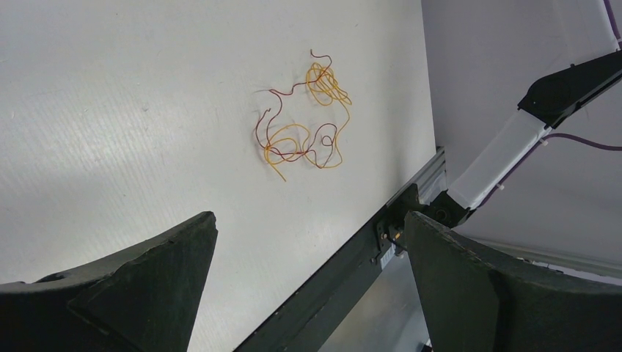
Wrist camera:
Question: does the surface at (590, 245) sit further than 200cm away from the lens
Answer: No.

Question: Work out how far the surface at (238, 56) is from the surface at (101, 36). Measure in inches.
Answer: 5.4in.

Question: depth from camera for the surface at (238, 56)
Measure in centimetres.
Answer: 36.6cm.

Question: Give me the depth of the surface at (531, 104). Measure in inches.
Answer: 19.2in.

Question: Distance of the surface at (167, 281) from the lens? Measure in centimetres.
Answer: 9.9cm.

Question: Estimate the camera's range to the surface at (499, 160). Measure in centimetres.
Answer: 51.2cm.

